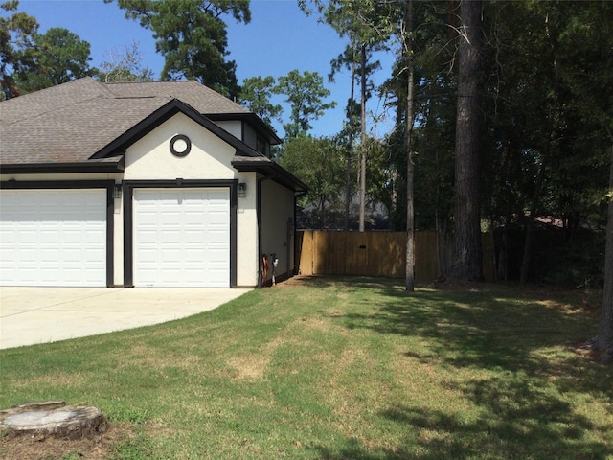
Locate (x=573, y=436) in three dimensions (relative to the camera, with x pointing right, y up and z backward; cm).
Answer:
(212, -164, -370)

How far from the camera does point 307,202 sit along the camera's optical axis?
31.9m

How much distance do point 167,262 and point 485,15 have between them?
11.1m

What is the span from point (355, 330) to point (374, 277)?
33.1 feet

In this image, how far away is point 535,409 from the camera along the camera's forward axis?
423cm

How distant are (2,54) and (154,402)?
32207 millimetres

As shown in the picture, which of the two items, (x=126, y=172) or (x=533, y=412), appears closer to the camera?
(x=533, y=412)

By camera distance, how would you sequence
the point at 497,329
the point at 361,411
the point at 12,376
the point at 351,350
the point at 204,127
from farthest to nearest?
the point at 204,127, the point at 497,329, the point at 351,350, the point at 12,376, the point at 361,411

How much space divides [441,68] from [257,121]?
593 centimetres

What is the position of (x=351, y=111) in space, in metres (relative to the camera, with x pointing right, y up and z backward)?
(2.69, 7.13, -28.09)

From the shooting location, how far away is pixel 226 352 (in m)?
5.93

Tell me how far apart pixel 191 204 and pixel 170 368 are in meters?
7.50

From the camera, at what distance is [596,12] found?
17.9 ft

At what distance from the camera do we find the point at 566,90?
12023 mm

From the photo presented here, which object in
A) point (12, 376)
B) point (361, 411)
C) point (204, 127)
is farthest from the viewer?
point (204, 127)

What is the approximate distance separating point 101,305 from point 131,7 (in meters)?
31.3

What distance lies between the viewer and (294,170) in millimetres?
30359

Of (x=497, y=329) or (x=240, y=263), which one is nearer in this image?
(x=497, y=329)

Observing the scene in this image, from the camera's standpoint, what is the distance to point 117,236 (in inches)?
484

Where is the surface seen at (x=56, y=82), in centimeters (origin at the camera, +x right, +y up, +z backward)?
(-2105, 1236, -3916)

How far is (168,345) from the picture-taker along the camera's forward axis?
20.5 feet

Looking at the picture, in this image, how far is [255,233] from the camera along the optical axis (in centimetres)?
1204

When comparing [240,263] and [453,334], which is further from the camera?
[240,263]
